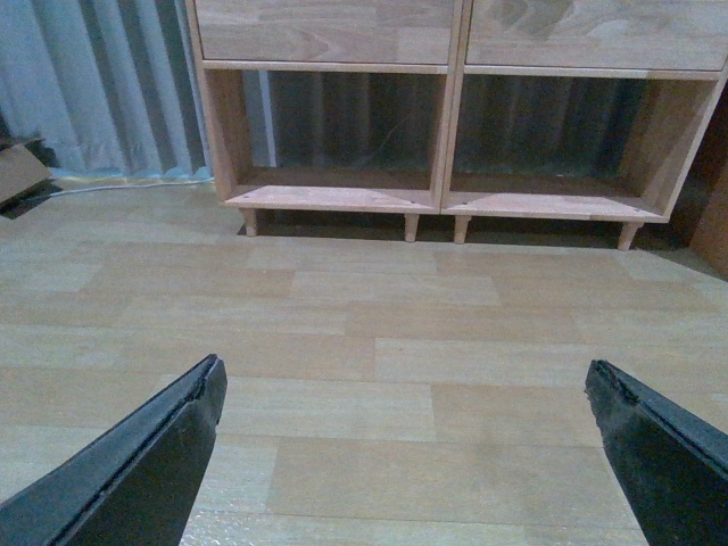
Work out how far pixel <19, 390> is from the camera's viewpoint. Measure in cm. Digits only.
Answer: 77.9
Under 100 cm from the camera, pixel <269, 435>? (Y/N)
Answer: Y
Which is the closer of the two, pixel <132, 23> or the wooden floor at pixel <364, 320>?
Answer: wooden floor at pixel <364, 320>
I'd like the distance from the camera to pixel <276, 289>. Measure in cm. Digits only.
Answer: 106.6
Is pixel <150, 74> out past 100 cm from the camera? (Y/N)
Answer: Y
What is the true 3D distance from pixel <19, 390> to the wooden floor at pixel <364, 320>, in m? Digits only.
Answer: 0.636
